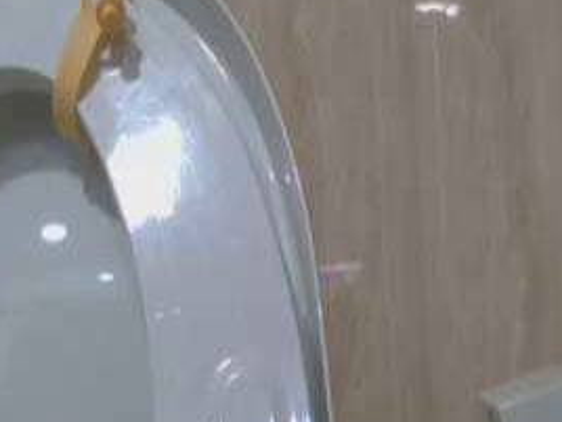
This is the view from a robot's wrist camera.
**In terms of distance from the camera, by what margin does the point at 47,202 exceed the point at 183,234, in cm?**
5.8

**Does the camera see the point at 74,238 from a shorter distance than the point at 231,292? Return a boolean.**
False

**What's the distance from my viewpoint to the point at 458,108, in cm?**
65.6

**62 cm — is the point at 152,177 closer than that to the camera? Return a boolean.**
True

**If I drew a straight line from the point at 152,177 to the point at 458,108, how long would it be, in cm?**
37.2

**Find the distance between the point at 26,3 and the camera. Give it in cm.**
44.1

